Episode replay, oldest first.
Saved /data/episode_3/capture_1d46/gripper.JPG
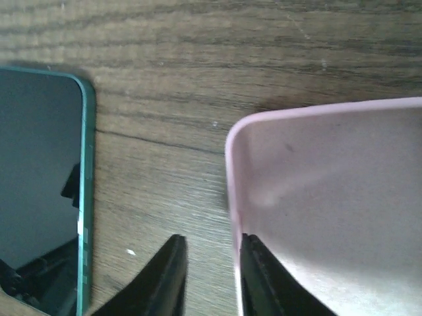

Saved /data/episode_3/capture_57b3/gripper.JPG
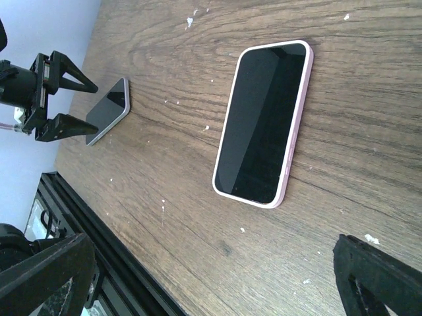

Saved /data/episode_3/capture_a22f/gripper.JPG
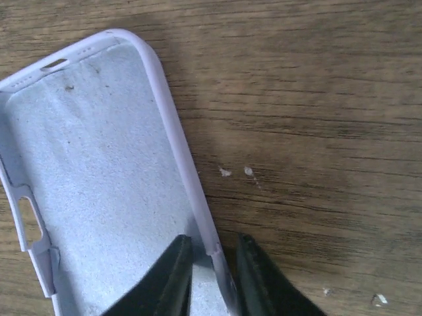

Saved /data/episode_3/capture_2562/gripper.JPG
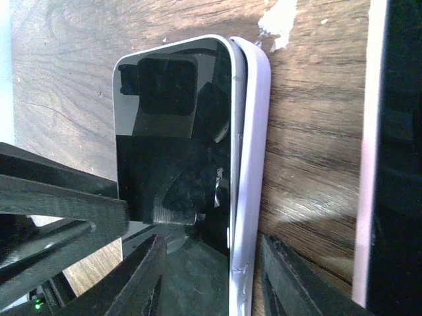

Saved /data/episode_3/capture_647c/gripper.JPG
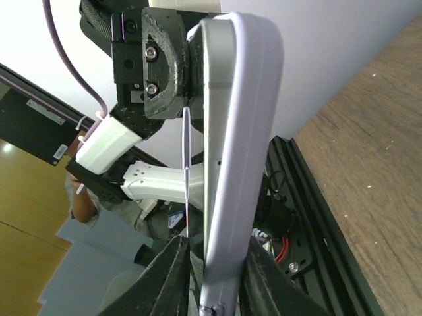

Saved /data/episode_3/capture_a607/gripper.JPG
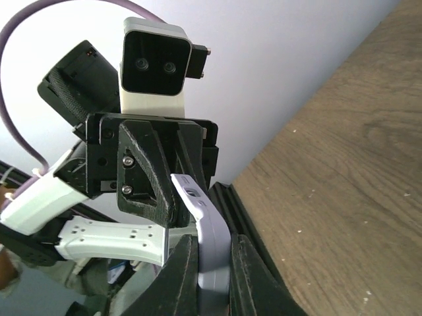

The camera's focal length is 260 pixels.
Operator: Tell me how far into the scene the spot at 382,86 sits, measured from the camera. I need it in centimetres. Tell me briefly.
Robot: Depth: 47.7 cm.
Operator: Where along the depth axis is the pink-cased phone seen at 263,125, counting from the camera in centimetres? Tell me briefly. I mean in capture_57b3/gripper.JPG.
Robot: Roughly 23.4 cm from the viewpoint.
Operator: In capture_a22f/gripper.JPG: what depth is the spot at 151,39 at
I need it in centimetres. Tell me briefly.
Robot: Around 9.4 cm.
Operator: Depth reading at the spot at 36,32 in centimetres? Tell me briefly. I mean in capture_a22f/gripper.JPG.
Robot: About 10.3 cm from the camera.
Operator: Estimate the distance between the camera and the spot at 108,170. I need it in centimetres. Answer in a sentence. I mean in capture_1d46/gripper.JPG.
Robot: The spot at 108,170 sits about 13.6 cm away.
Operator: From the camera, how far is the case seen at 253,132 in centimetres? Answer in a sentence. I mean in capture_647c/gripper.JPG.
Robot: The depth is 6.5 cm.
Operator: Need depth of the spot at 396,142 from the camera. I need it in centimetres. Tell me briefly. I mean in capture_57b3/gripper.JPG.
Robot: Roughly 17.6 cm from the viewpoint.
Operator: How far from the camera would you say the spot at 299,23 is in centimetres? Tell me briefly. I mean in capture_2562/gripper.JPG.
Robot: 8.4 cm, roughly.
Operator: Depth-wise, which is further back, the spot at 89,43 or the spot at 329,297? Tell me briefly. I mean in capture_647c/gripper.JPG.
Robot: Probably the spot at 89,43.
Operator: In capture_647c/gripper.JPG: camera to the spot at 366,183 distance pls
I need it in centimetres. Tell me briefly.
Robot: Estimated at 38.3 cm.
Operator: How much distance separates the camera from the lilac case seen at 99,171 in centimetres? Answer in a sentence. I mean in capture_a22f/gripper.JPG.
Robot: It's about 10.3 cm away.
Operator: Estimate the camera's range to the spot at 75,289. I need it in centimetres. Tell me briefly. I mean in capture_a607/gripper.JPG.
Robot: Roughly 129.0 cm from the viewpoint.
